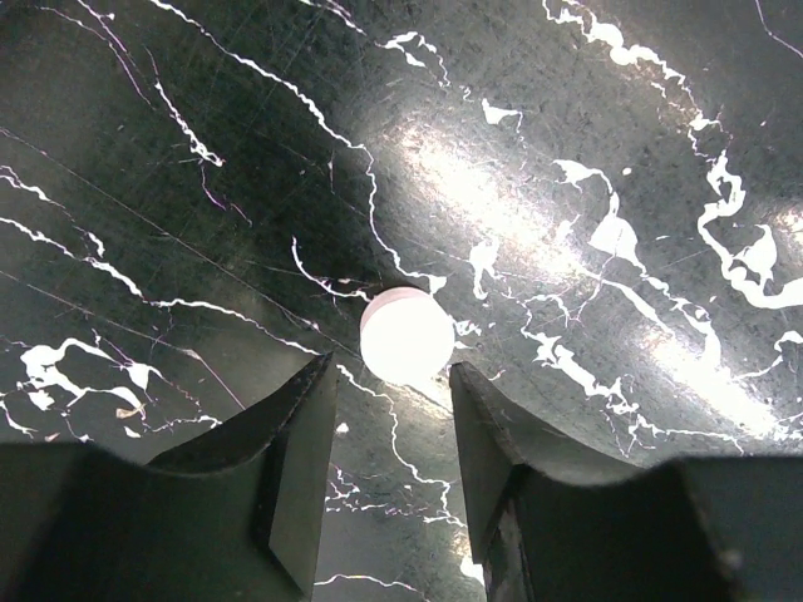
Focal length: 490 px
Please check if the small white round cap's width goes beyond 20 mm.
A: Yes B: No
-> A
